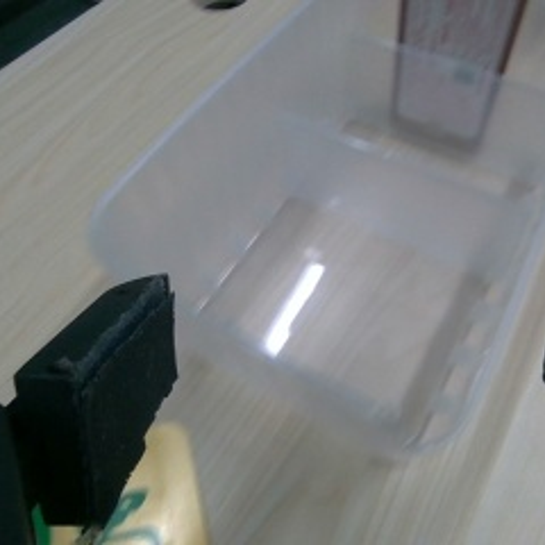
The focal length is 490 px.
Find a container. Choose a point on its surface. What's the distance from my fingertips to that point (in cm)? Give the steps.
Where the fingertips would meet: pixel (360, 305), depth ≈ 11.4 cm
Container: pixel (344, 232), depth ≈ 27.5 cm
Forward = object depth − fingertip depth = 27.5 − 11.4 = 16.1 cm
Right of the fingertips ≈ 0.5 cm
Down from the fingertips ≈ -3.0 cm
Straight-line distance = √(forward² + right² + down²) = √(16.1² + 0.5² + (-3.0)²) = 16.4 cm
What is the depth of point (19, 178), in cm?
30.9
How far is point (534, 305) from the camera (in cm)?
25.1
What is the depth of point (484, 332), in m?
0.243
